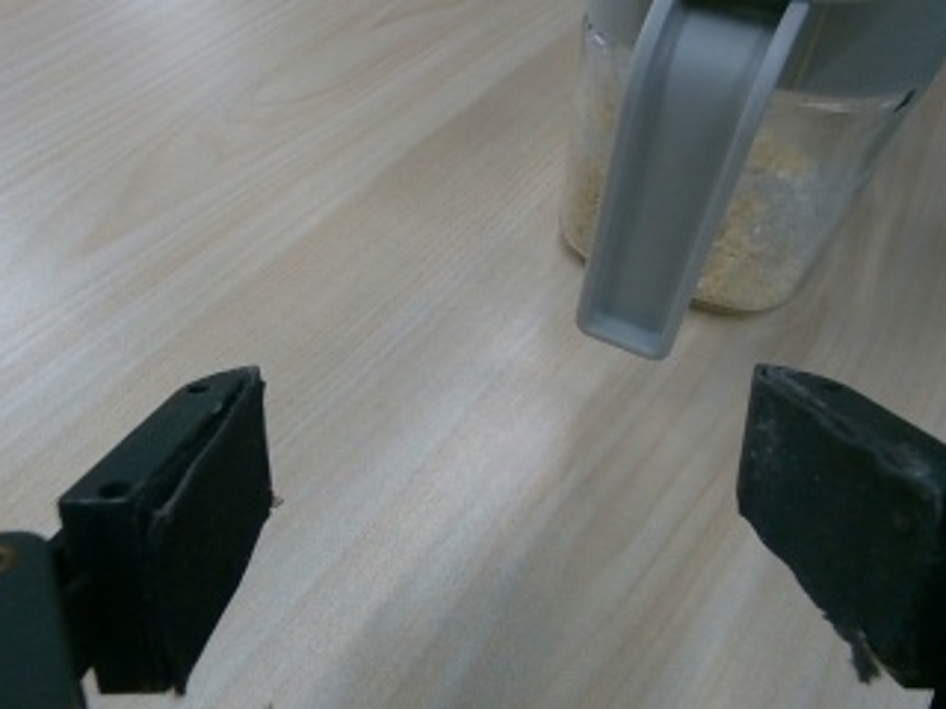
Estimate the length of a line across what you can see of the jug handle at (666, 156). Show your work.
Physical size ≈ 2.2 cm
Opposite edges: (617, 136), (735, 184)
Apparent size = √((735 - 617)² + (184 - 136)²) = 127 px
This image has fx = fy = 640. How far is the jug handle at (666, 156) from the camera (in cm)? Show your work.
Depth = focal length · physical size / apparent size = 640 · 2.2 / 127 = 11.1 cm
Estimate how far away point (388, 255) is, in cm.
19.6
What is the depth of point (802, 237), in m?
0.156
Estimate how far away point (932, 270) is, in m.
0.186
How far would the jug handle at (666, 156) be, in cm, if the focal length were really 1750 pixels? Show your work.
Depth = focal length · physical size / apparent size = 1750 · 2.2 / 127 = 30.3 cm
